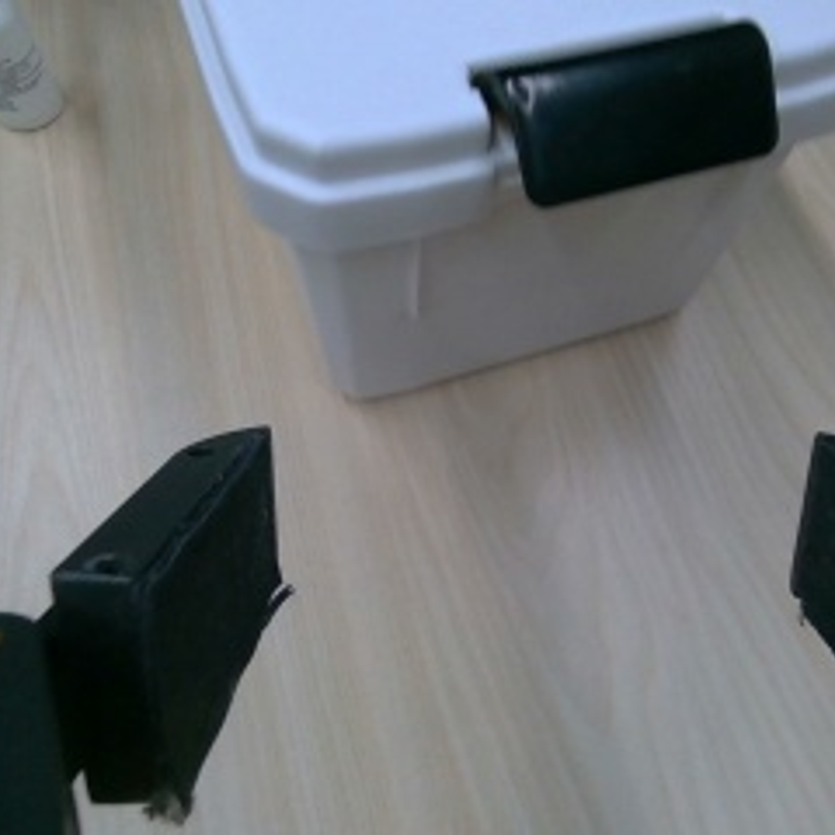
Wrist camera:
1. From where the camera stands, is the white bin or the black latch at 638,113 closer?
Out of the white bin and the black latch at 638,113, closest to the camera is the black latch.
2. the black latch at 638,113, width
The black latch at 638,113 has a width of 2.9 cm.
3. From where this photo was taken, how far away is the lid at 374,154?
Measured from the camera, the lid at 374,154 is 16.5 cm away.
